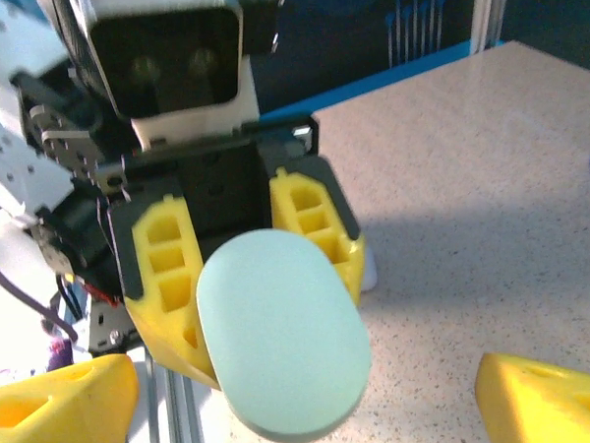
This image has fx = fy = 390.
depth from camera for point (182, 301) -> Approximately 125 millimeters.
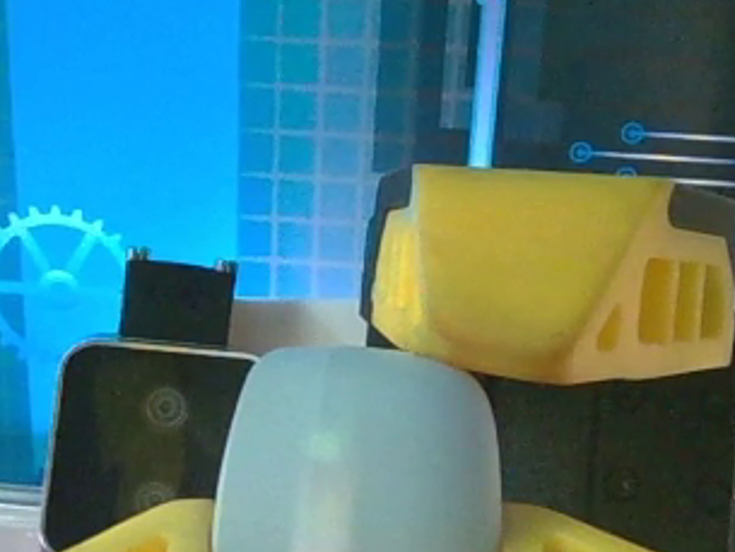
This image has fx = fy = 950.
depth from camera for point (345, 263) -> Approximately 804 millimeters.
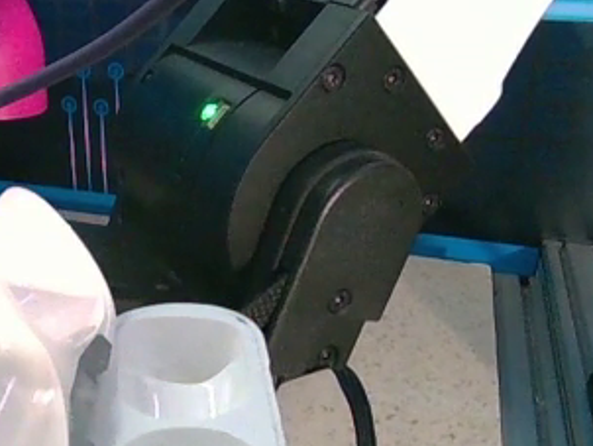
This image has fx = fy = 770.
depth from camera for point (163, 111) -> Approximately 191 millimeters.
